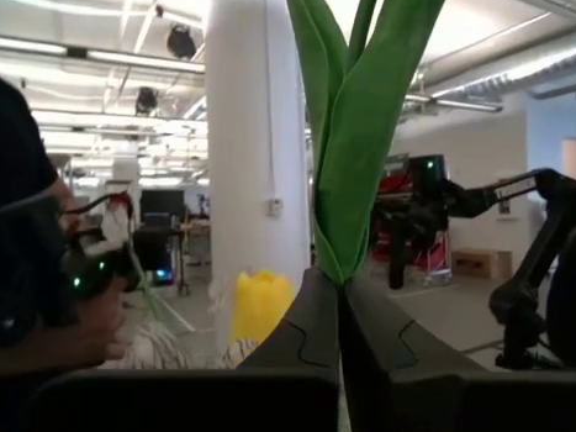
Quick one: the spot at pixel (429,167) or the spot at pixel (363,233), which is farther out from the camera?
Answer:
spot at pixel (429,167)
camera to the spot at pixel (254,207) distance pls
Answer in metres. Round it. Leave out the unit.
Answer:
2.5
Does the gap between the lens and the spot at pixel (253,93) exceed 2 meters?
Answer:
Yes
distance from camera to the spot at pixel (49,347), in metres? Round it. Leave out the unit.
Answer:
0.4
